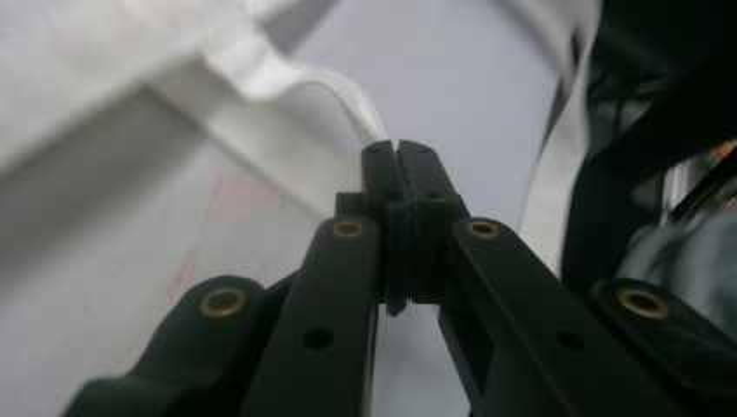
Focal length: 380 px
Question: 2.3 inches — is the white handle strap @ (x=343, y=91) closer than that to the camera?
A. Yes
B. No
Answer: B.

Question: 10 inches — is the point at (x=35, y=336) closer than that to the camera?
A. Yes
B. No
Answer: A.

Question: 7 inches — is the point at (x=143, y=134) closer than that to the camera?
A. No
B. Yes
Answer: B.

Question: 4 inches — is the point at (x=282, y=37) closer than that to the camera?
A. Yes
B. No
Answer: B.

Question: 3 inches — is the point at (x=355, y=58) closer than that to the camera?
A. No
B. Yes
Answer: A.

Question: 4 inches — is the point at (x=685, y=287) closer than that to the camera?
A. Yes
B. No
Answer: B.

